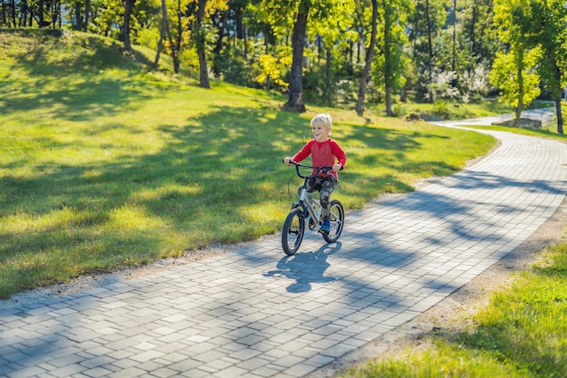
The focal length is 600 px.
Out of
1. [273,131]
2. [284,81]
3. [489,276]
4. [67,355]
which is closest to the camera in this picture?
[67,355]

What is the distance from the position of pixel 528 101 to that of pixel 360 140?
30852 mm

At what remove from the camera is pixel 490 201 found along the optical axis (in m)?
11.9

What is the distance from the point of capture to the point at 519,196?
12.5 meters

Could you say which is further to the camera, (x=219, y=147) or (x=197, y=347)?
(x=219, y=147)

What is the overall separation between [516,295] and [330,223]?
9.63ft

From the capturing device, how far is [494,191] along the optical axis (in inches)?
517

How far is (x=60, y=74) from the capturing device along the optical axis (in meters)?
29.3

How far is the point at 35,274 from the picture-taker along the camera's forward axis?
655 centimetres

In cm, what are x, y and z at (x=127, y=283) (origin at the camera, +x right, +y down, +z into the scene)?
(-170, 102, 656)

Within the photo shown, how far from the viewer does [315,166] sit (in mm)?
7840

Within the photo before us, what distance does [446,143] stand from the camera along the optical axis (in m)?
22.7

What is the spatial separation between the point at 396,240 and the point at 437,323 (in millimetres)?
3345

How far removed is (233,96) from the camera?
3291 cm

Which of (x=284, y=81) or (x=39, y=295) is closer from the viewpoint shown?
(x=39, y=295)

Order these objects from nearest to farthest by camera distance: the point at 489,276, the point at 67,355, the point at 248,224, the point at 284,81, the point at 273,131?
the point at 67,355, the point at 489,276, the point at 248,224, the point at 273,131, the point at 284,81

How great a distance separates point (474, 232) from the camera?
927 centimetres

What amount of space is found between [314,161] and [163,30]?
28.6 metres

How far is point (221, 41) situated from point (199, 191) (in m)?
50.2

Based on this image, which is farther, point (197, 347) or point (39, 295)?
point (39, 295)

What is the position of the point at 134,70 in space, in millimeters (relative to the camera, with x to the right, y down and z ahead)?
(-8564, -6820, 34656)

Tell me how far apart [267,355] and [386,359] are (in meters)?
0.90

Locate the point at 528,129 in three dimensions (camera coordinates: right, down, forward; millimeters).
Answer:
(17117, -4176, 42125)
